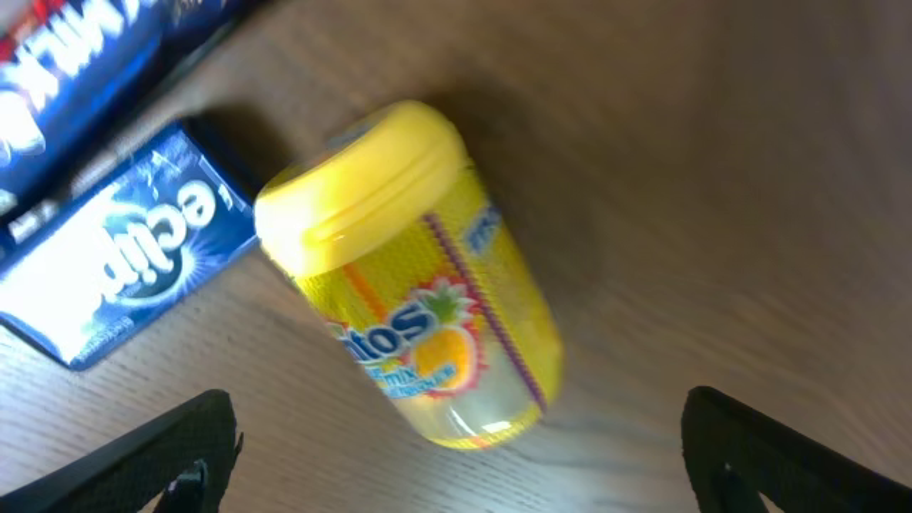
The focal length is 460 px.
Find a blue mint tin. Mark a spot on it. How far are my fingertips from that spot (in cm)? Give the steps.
Where the fingertips would meet: at (450, 424), depth ≈ 9.5 cm
Blue mint tin: at (147, 235), depth ≈ 11.9 cm
Ahead = object depth - fingertip depth = 11.9 - 9.5 = 2.4 cm
Right of the fingertips ≈ -7.9 cm
Down from the fingertips ≈ -4.0 cm
Distance = √(ahead² + right² + down²) = √(2.4² + (-7.9)² + (-4.0)²) = 9.2 cm
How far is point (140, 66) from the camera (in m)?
0.11
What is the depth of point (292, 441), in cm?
18.3
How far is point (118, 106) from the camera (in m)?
0.11
